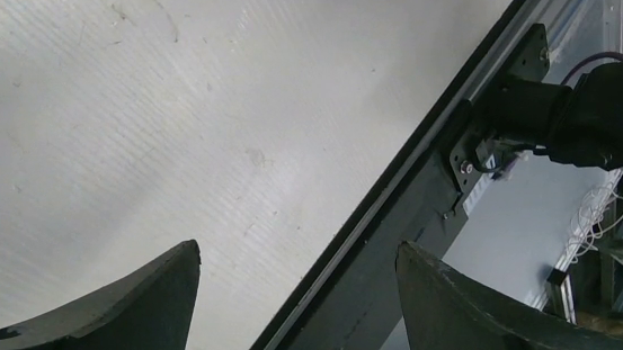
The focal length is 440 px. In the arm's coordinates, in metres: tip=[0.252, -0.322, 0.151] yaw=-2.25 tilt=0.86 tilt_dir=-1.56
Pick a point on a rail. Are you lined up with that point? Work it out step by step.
Rail: at (389, 238)
Going straight down, the gripper lands at: (135, 162)
Offset right in the picture: about 0.226 m
Offset up in the picture: about -0.119 m
Picture right, in the arm's axes = (cos(yaw), sin(yaw)) = (cos(-2.25), sin(-2.25)) = (-0.628, -0.778)
Picture up, in the arm's axes = (-sin(yaw), cos(yaw)) = (0.778, -0.628)
Move = offset right * picture right + offset up * picture up = 0.226 * (-0.628, -0.778) + (-0.119) * (0.778, -0.628) = (-0.235, -0.101) m
New position = tip + move = (0.252, -0.322) + (-0.235, -0.101) = (0.017, -0.423) m
Distance to move = sqrt((-0.235)^2 + (-0.101)^2) = 0.256 m
Lined up (within 0.02 m)? 0.256 >= 0.02, so no
